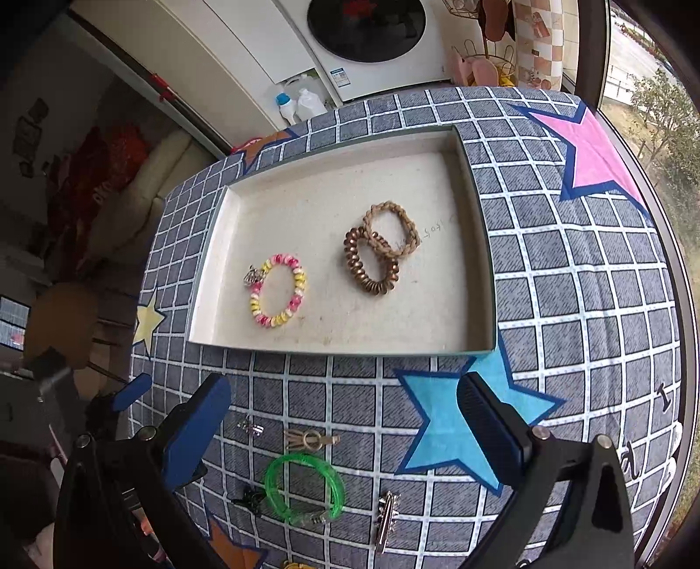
From the camera's point of view, how much farther is the spot at (145,271) than the spot at (471,407)? Reply in plain English. -> 12.6 in farther.
Tell me if the spot at (286,246) is farther away than the spot at (156,149). (Y/N) -> N
The spot at (388,322) — depth? Reply in plain English. -> 8.4 in or so.
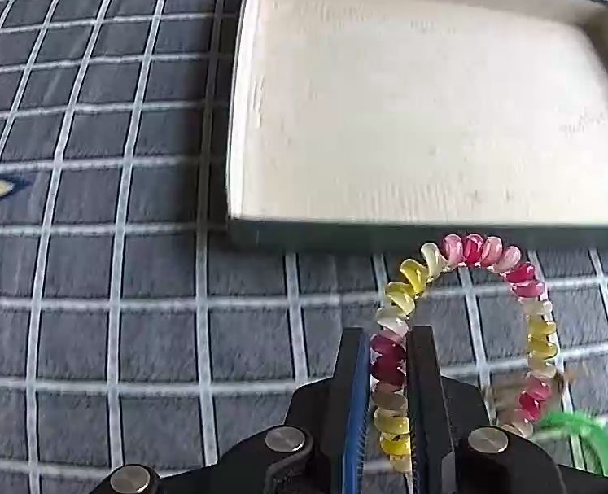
Tell me if the spot at (515,142) is farther away than the spot at (300,326). (Y/N) -> Y
The spot at (322,259) — depth? Reply in plain English. -> 9.7 in or so.
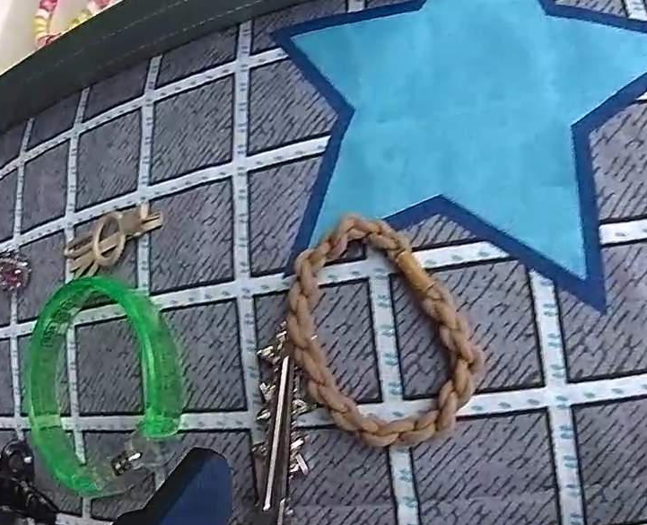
Tell me if the spot at (509,225) is farther away than the spot at (268,130). (Y/N) -> N
The spot at (556,87) — depth? Reply in plain English. -> 5.5 in or so.
